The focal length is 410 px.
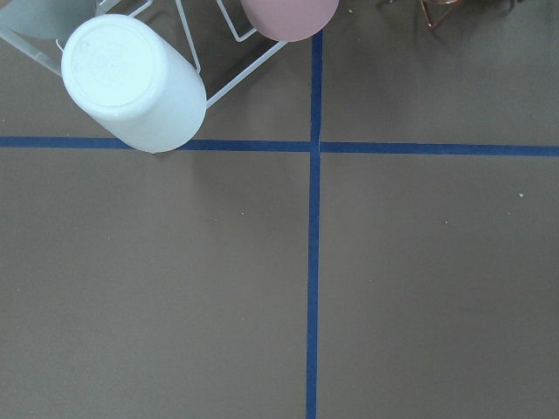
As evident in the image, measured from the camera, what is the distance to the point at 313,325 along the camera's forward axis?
0.387 meters

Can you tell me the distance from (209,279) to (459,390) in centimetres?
26.2

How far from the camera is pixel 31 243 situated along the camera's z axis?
0.383 metres

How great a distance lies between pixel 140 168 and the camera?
385 millimetres

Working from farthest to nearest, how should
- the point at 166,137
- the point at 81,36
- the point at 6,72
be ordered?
the point at 6,72, the point at 166,137, the point at 81,36

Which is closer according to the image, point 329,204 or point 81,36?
point 81,36

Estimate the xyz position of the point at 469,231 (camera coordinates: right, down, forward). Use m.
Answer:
(0.181, 0.019, 0.389)

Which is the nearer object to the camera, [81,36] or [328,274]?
[81,36]

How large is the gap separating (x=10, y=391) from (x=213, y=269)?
0.225m

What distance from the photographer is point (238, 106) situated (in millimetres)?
385

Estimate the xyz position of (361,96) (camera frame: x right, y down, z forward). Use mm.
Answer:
(77, -110, 387)

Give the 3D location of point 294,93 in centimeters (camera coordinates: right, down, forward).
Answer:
(1.4, -11.2, 38.6)

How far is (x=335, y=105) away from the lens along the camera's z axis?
0.387m

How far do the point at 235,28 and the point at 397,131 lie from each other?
18.3 cm

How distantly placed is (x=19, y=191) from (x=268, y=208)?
0.774ft

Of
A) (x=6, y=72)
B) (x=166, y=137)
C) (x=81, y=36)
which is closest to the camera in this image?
(x=81, y=36)

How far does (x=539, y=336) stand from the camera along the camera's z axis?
390mm

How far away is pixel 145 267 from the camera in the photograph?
1.262 ft

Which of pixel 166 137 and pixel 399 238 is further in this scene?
pixel 399 238

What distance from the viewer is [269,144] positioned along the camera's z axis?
38.6 cm

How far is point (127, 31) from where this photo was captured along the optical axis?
229 millimetres

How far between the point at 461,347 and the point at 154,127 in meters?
0.339

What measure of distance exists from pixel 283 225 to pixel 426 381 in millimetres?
203
